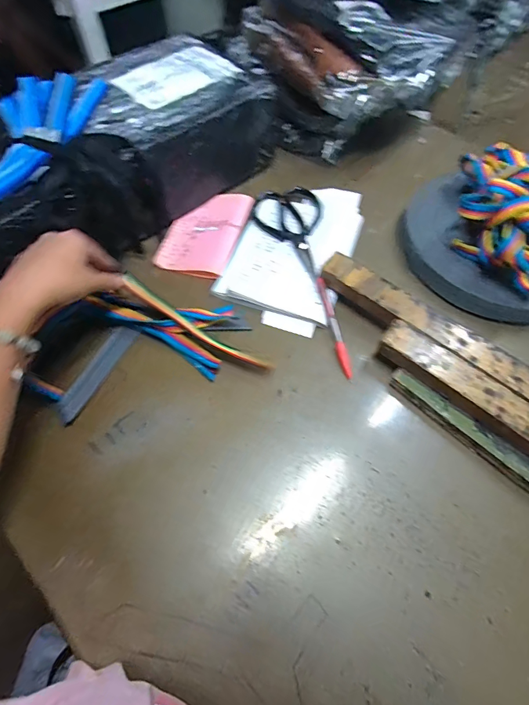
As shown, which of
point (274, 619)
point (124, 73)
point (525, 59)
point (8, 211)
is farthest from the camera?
point (525, 59)

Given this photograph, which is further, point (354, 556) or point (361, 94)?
point (361, 94)

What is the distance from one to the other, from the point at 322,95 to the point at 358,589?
1.986 ft

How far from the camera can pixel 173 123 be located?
0.463 metres

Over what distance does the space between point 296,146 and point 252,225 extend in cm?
19.3

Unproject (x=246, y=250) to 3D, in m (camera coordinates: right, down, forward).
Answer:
(-0.025, -0.139, 0.517)

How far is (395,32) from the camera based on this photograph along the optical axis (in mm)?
500

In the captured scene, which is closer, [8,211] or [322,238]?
[8,211]

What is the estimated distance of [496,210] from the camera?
1.487ft

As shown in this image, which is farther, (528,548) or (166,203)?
(166,203)

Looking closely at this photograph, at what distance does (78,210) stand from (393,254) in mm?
423

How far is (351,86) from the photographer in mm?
518

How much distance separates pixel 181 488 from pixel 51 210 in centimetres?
33.4

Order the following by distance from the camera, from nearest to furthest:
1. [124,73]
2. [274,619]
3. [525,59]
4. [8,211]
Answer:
[274,619] → [8,211] → [124,73] → [525,59]

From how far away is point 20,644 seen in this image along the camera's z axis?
1.378ft

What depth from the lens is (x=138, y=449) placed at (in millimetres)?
404

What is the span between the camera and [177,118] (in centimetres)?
47.0

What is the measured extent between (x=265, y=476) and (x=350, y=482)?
85mm

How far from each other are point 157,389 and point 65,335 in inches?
5.03

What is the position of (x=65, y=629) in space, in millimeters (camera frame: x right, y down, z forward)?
(-165, 230, 316)

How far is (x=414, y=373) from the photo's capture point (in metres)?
0.412

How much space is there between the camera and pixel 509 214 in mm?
442

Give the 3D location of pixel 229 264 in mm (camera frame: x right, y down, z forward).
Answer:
(-46, -118, 509)
